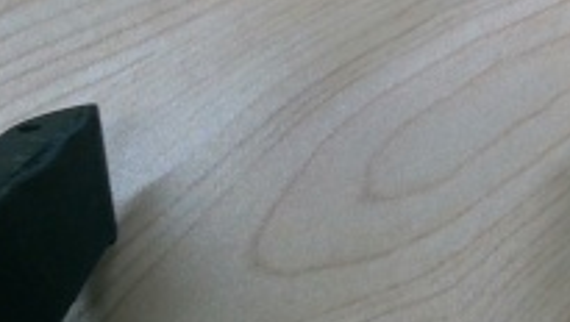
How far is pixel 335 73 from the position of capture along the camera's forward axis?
0.356 ft

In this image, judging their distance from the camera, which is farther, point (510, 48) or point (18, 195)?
point (510, 48)

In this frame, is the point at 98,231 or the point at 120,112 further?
the point at 120,112

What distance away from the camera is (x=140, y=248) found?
10.0cm

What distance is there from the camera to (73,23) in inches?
4.56

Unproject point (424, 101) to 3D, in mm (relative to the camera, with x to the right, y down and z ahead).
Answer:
(25, -11, 106)

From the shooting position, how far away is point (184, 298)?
0.096 metres

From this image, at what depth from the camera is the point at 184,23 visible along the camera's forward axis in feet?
0.376

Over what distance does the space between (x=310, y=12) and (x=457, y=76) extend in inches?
1.19

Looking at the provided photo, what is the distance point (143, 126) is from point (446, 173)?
53 millimetres

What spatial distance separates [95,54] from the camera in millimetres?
113

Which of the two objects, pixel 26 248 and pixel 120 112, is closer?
pixel 26 248

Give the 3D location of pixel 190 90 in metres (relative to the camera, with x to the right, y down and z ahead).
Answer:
(-0.017, -0.013, 0.109)

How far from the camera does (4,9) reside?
0.118m

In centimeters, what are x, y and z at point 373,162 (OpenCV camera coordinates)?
(1.5, 0.0, 10.2)

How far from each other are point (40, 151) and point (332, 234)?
0.046 metres

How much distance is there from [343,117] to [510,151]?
0.096 ft

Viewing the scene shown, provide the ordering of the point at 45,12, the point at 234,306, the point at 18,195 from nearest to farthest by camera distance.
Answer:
1. the point at 18,195
2. the point at 234,306
3. the point at 45,12

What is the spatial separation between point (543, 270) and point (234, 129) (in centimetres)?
5.7

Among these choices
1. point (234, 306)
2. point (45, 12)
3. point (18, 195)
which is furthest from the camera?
point (45, 12)

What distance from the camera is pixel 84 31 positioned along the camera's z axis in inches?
4.53

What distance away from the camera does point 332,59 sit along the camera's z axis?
110mm

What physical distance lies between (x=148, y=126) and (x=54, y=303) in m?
0.039
